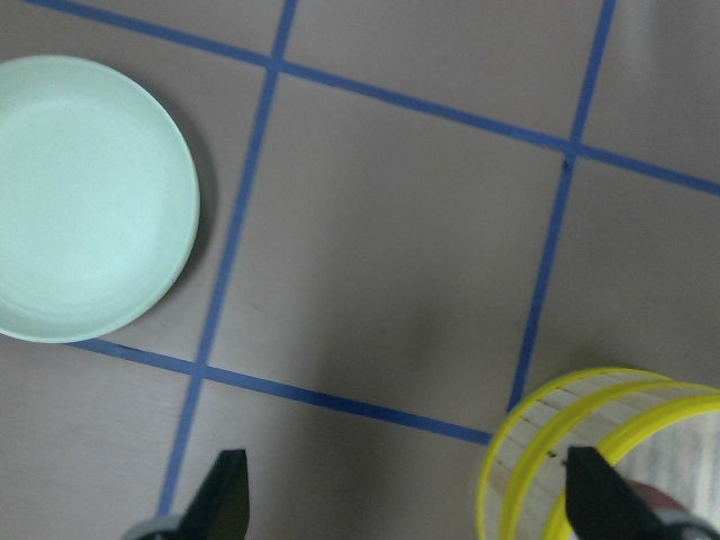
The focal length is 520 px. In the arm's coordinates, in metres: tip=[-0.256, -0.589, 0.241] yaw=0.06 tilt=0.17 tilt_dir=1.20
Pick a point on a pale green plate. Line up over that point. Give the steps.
Pale green plate: at (98, 180)
Where the gripper would land: (357, 361)
Error right in the image: about -0.195 m
Error up in the image: about 0.141 m
Image right, in the arm's axes = (cos(yaw), sin(yaw)) = (cos(0.06), sin(0.06)) = (0.998, 0.060)
Image up, in the arm's axes = (-sin(yaw), cos(yaw)) = (-0.060, 0.998)
Move = error right * image right + error up * image up = -0.195 * (0.998, 0.060) + 0.141 * (-0.060, 0.998) = (-0.203, 0.129) m
New position = tip + move = (-0.256, -0.589) + (-0.203, 0.129) = (-0.459, -0.460) m
Length of the move = sqrt((-0.203)^2 + 0.129^2) = 0.241 m
Already lined up (within 0.02 m)? 0.241 >= 0.02, so no
